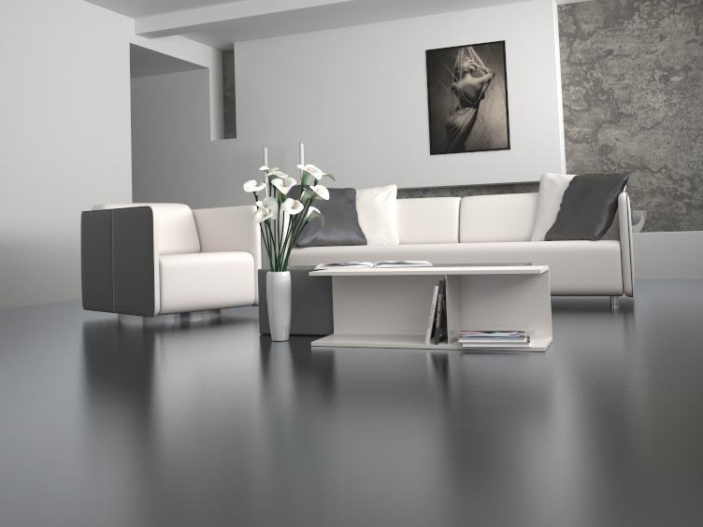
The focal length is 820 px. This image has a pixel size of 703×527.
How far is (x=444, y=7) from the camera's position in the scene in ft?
24.2

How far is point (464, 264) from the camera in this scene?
3816 mm

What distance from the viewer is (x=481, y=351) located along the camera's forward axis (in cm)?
331

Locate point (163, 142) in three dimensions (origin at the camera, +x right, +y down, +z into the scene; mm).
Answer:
(-2055, -1315, 8809)

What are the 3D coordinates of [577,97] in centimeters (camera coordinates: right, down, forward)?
(205, -151, 749)

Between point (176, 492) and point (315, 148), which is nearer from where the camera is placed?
point (176, 492)

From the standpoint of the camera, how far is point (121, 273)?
15.4ft

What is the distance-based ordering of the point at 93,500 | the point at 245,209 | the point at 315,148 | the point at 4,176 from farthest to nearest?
1. the point at 315,148
2. the point at 4,176
3. the point at 245,209
4. the point at 93,500

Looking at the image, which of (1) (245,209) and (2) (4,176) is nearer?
(1) (245,209)

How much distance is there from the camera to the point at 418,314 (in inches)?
146

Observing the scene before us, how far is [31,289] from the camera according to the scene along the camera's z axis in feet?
20.2

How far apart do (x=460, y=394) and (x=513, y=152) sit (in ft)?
17.3

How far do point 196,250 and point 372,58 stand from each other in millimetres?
3424

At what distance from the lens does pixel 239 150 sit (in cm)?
847

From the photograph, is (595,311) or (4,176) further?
(4,176)

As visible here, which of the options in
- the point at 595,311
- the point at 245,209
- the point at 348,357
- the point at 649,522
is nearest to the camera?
the point at 649,522

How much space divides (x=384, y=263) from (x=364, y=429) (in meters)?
1.85

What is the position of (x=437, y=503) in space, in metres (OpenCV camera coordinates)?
(0.15, 0.42, 1.54)

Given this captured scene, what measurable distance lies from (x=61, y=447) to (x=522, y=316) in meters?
2.13

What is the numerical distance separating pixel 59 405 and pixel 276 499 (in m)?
1.14

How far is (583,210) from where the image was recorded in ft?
16.9

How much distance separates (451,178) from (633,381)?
5.17 metres

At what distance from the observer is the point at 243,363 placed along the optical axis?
10.3 feet
